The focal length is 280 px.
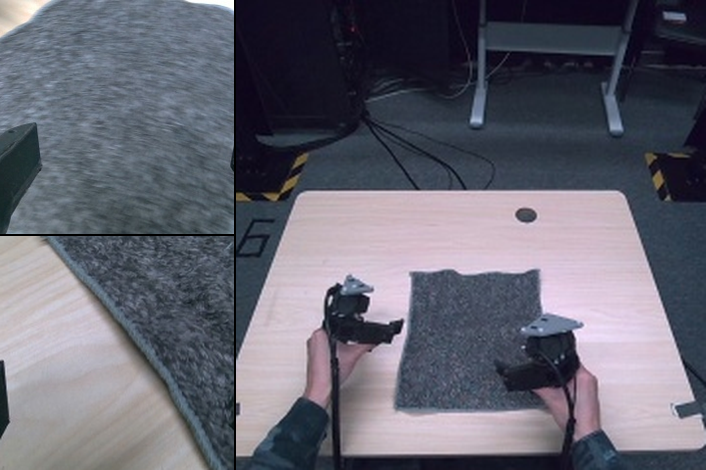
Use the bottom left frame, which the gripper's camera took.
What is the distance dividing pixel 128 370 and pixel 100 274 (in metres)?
0.07

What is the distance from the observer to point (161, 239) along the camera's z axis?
0.677 ft

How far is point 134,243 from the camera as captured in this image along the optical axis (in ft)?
0.66

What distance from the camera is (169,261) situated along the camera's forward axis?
0.20 m

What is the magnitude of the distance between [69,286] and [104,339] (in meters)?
0.04

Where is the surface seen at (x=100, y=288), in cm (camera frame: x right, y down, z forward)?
(-1.1, -4.0, 17.8)

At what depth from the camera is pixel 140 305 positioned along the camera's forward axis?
7.01 inches

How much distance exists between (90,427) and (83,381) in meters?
0.03

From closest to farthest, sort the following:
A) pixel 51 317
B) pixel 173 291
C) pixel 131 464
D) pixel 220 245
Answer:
pixel 131 464
pixel 51 317
pixel 173 291
pixel 220 245

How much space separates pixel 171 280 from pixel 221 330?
4.6 centimetres

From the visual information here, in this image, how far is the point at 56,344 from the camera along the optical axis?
157 millimetres

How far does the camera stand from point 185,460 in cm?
14.0

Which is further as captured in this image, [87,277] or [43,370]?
[87,277]

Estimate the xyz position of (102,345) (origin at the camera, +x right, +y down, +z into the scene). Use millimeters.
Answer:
(-9, -4, 161)

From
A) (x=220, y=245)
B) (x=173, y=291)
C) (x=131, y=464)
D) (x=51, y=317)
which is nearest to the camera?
(x=131, y=464)

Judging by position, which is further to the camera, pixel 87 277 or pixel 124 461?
pixel 87 277

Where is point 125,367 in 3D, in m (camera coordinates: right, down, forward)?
(0.004, 0.008, 0.158)

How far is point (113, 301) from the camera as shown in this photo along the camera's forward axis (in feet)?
0.57

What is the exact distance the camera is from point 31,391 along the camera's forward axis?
0.14 meters

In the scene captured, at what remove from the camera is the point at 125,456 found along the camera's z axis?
0.446ft

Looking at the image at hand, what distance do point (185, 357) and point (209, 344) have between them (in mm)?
19

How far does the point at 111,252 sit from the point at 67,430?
0.400 feet

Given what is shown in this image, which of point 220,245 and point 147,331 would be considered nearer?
point 147,331
